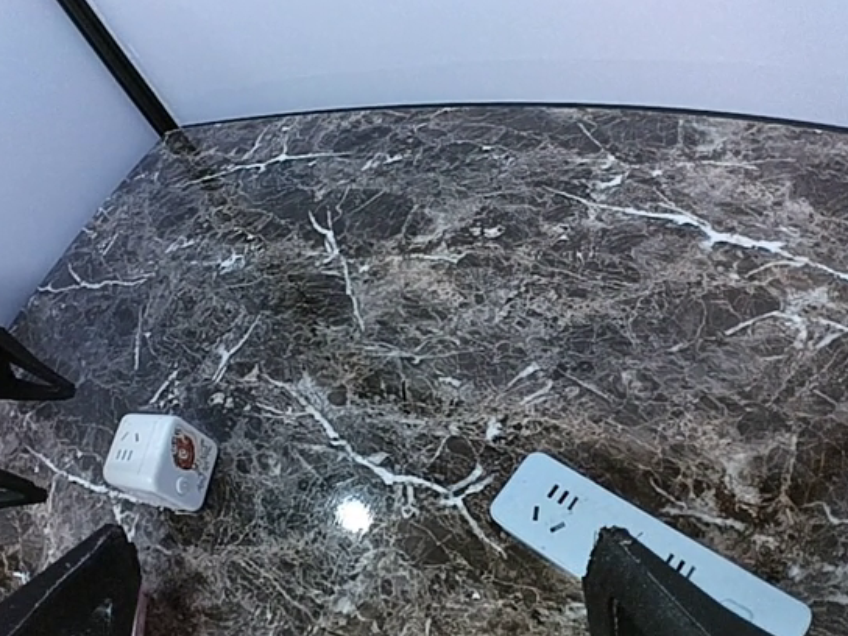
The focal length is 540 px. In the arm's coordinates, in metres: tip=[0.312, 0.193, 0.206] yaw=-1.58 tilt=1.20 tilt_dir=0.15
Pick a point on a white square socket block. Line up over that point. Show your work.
White square socket block: at (161, 460)
Spot straight below the gripper: (513, 630)
Offset right in the picture ≈ -0.206 m
Offset up in the picture ≈ 0.111 m
Picture right, in the arm's axes = (cos(yaw), sin(yaw)) = (cos(-1.58), sin(-1.58)) = (-0.009, -1.000)
Picture up, in the arm's axes = (-sin(yaw), cos(yaw)) = (1.000, -0.009)
Move = offset right × picture right + offset up × picture up = -0.206 × (-0.009, -1.000) + 0.111 × (1.000, -0.009) = (0.113, 0.205) m
Goal = tip + move = (0.312, 0.193) + (0.113, 0.205) = (0.425, 0.398) m
Length of the move = √(0.113² + 0.205²) = 0.234 m
Lined up before the move (within 0.02 m)? 0.234 ≥ 0.02, so no
